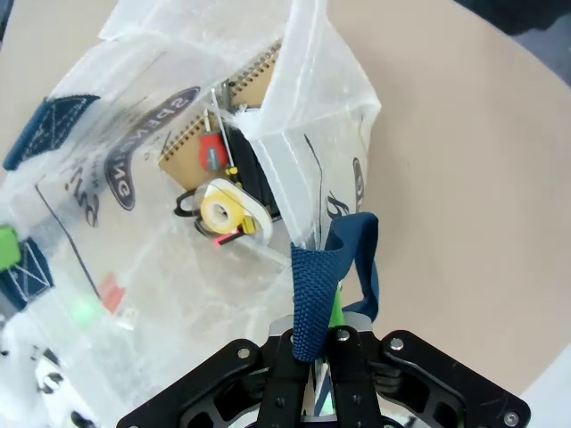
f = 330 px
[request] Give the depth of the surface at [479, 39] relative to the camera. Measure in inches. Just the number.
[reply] 11.0
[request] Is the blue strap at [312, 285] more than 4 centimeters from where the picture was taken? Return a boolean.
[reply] true
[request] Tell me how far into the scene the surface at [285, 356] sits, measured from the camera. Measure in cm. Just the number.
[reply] 9.8
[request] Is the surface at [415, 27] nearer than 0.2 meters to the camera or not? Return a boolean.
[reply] false
